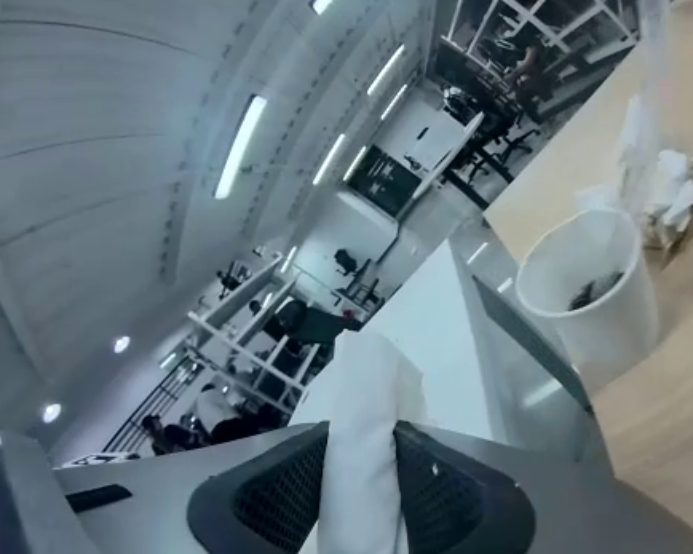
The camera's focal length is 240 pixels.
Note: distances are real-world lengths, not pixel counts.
The spot at pixel column 355, row 150 and the spot at pixel column 245, row 246 are 3.26 metres apart.
The scene depth at the spot at pixel column 174, row 305 is 3.61 metres.
The picture puts the spot at pixel column 310, row 182 at a depth of 5.45 metres.
Looking through the camera, the spot at pixel column 245, row 246 is about 4.40 metres away.
Comparing how far the spot at pixel column 468, row 249 and the spot at pixel column 265, row 232 are from the camera, the nearer is the spot at pixel column 468, row 249.
distance from the spot at pixel column 174, row 305 to the spot at pixel column 468, row 249 is roughly 4.37 metres
From the spot at pixel column 265, row 232 to the spot at pixel column 310, row 182 it is 1.52 metres.
The estimated depth of the spot at pixel column 355, row 150 from the camera is 5.37 metres.
